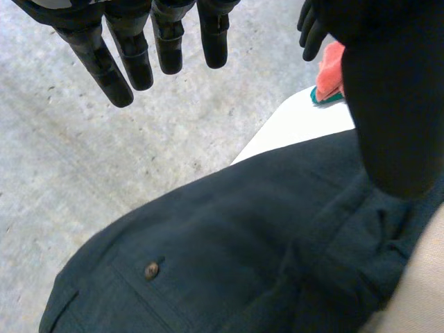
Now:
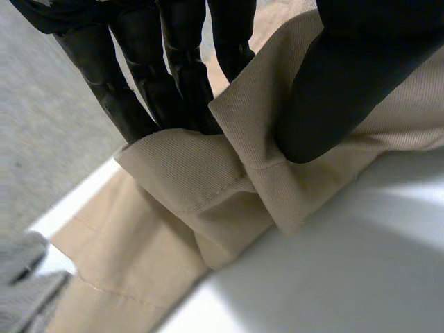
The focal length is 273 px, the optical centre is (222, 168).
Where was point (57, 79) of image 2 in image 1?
[92, 212]
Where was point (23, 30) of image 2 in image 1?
[66, 178]
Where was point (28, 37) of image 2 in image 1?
[70, 183]
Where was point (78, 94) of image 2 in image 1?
[109, 221]
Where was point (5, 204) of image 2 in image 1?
out of view
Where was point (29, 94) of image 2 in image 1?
[70, 229]
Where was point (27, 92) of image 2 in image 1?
[68, 228]
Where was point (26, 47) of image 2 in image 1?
[68, 191]
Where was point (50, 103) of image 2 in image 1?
[87, 234]
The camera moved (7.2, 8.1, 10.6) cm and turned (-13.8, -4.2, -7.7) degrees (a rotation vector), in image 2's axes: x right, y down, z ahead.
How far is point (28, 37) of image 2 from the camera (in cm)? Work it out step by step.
In image 1: (70, 183)
Lens distortion: small
With the camera's turn undone = (70, 183) rotated by (13.8, 4.2, 7.7) degrees = (96, 98)
Shift in x = 96 - 28 = 68 px
Pixels from centre = 96 - 222 = -126 px
Depth = (focal length * move right - pixels from centre * move ahead) / shift = (273 * 7.2 - (-126) * 10.6) / 68 = (1965.6 - (-1335.6)) / 68 = 3301.2 / 68 = 48.5 cm
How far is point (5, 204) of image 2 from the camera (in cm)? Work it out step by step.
In image 1: out of view, so can't triangulate
Depth ≈ 50.4 cm
